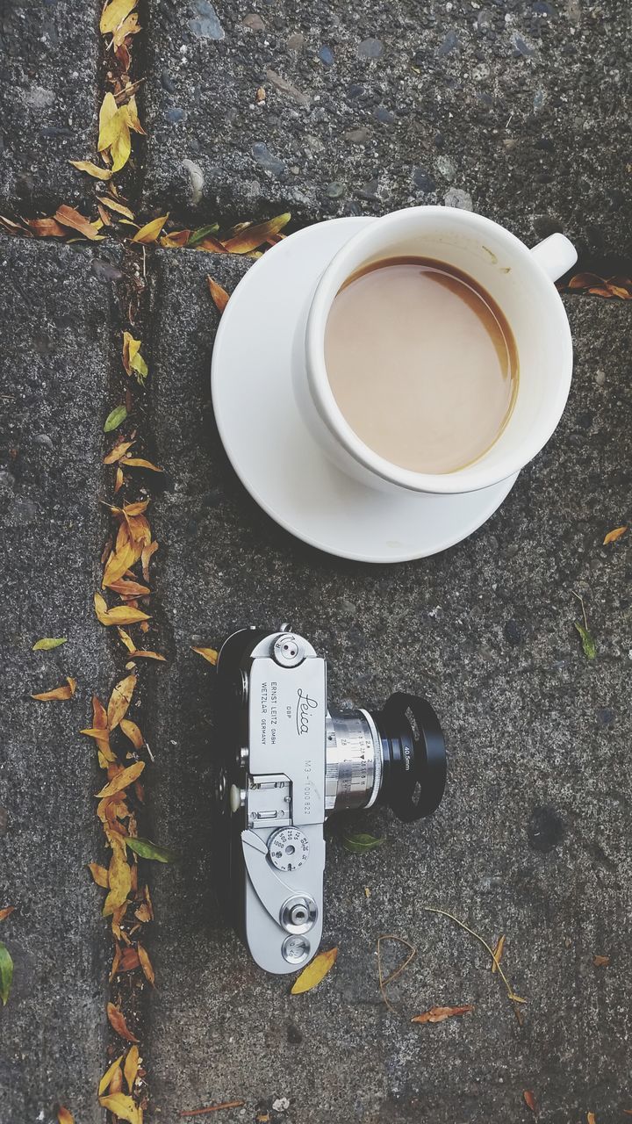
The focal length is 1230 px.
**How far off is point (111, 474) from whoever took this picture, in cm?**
55.2 cm

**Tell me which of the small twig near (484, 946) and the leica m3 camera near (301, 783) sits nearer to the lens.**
the leica m3 camera

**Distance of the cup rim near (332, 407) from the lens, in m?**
0.452 m

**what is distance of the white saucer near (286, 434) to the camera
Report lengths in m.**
0.509 m

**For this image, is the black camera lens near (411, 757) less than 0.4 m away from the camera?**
no

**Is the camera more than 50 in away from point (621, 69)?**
no

